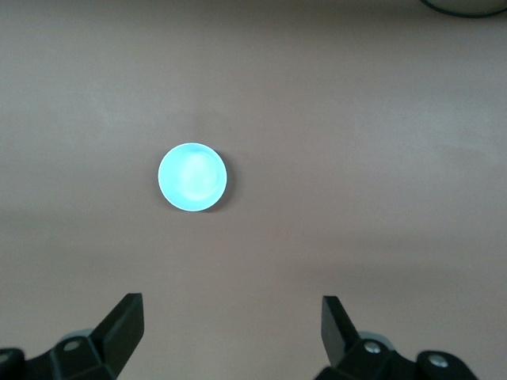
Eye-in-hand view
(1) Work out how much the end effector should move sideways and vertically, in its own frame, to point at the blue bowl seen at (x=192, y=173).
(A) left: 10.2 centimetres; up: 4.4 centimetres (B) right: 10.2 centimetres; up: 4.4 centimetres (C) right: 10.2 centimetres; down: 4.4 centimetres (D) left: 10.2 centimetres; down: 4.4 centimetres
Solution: (A)
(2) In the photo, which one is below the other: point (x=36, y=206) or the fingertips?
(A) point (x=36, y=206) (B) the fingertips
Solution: (B)
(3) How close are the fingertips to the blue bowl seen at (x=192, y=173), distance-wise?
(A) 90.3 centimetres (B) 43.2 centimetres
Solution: (B)
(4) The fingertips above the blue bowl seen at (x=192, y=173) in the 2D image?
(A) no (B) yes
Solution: (A)
